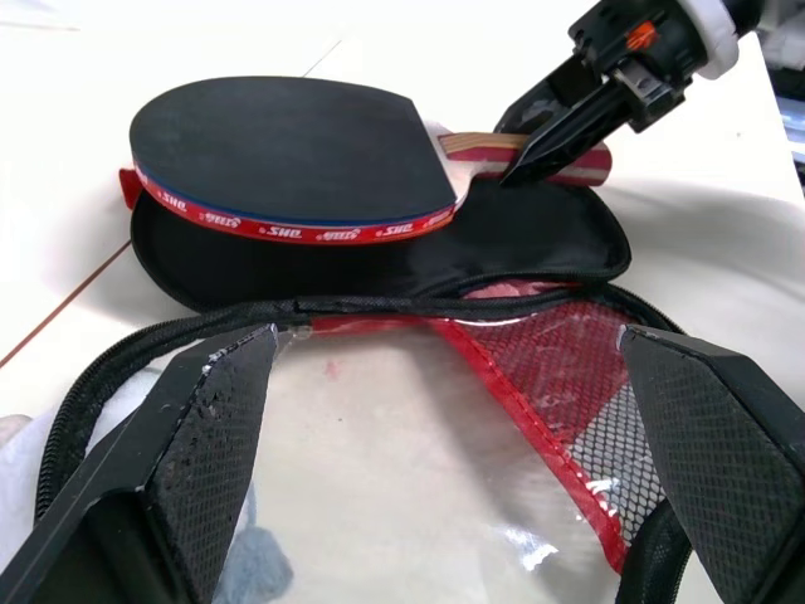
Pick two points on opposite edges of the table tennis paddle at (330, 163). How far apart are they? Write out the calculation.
Physical size ≈ 14.8 cm
Opposite edges: (131, 145), (472, 176)
Apparent size = √((472 − 131)² + (176 − 145)²) = 342 px
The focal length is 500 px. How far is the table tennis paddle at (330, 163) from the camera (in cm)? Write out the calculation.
Depth = focal length × physical size / apparent size = 500 × 14.8 / 342 = 21.6 cm
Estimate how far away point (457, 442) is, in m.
0.20
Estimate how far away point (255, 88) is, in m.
0.25
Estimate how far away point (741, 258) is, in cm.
29.6
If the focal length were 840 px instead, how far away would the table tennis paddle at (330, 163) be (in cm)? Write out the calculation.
Depth = focal length × physical size / apparent size = 840 × 14.8 / 342 = 36.4 cm
